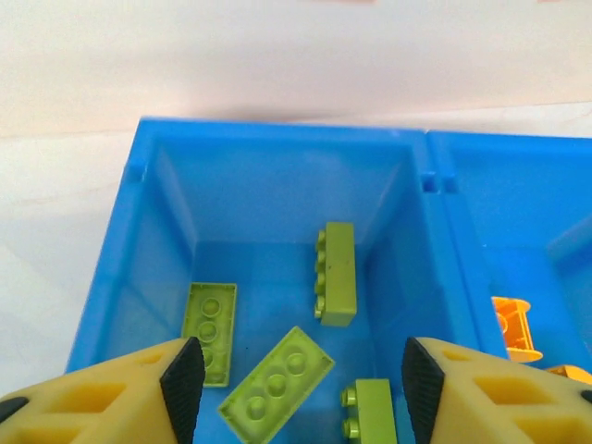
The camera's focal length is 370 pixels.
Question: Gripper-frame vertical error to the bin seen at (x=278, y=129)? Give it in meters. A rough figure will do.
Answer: It's 0.03 meters up in the gripper's frame.

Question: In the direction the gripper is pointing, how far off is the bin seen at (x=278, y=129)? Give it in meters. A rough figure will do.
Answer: The bin seen at (x=278, y=129): 0.12 meters.

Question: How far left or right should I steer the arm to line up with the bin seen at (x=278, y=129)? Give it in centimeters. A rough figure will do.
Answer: Maybe 1 centimeter to the left.

